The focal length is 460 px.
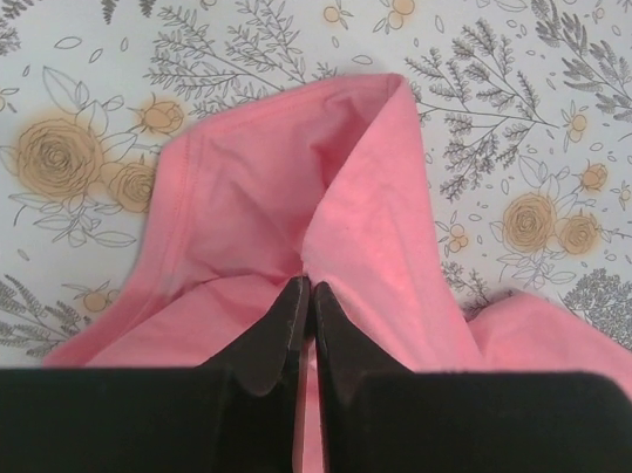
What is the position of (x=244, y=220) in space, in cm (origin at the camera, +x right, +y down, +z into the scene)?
(-3.9, -0.9, 25.0)

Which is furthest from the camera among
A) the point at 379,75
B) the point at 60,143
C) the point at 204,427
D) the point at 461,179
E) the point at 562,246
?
the point at 562,246

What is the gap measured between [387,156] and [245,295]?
0.11 m

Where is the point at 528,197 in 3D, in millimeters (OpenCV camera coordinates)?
(137, -25, 296)

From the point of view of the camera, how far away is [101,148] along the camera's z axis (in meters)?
0.23

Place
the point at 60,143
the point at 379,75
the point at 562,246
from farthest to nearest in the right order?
the point at 562,246
the point at 379,75
the point at 60,143

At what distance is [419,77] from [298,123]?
3.08 inches

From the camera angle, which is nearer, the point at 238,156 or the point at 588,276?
the point at 238,156

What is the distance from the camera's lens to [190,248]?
0.812 feet

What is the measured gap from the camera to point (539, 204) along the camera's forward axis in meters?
0.30

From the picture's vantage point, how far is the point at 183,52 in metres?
0.24

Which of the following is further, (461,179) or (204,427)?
(461,179)

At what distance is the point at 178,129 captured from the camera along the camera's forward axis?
24.2 cm

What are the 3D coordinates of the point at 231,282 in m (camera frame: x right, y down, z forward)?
(-0.046, 0.025, 0.251)

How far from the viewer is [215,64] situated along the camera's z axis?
0.24m

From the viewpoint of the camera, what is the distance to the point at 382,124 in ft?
0.71

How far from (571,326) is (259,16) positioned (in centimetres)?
28.0

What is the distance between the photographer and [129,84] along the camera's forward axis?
0.765 ft

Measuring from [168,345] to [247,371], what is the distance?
16.8 cm

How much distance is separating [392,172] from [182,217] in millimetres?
112

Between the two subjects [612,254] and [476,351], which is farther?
[612,254]

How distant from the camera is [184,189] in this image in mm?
240

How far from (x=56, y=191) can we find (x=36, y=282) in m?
0.05
